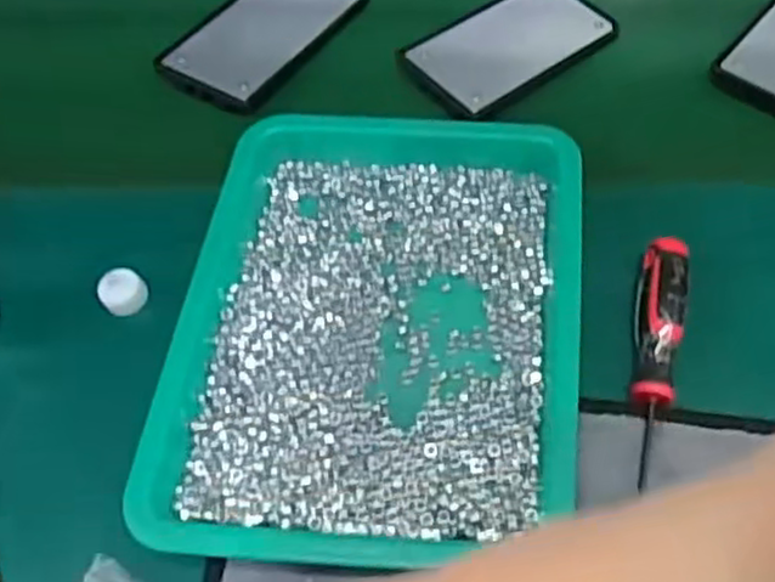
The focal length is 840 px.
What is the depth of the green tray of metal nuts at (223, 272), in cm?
39.6
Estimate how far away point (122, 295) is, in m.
0.40
